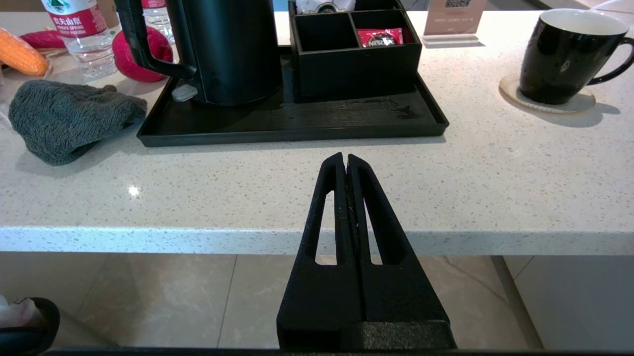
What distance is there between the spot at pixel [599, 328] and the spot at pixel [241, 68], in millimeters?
About 988mm apart.

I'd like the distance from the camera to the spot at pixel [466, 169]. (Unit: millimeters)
Around 343mm.

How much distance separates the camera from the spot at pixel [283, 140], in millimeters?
373mm.

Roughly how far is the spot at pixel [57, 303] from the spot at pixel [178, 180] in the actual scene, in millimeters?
About 1230mm apart.

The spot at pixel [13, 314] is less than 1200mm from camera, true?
yes

